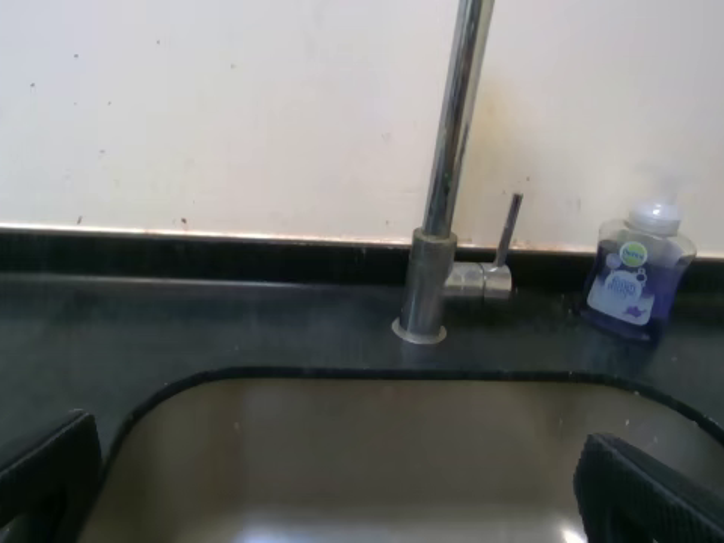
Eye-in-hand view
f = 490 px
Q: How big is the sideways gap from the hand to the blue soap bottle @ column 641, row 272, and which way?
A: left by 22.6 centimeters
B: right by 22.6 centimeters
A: B: right by 22.6 centimeters
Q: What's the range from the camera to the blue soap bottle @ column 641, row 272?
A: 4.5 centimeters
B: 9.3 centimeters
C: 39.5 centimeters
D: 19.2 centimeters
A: C: 39.5 centimeters
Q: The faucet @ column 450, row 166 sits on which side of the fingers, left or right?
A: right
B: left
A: A: right
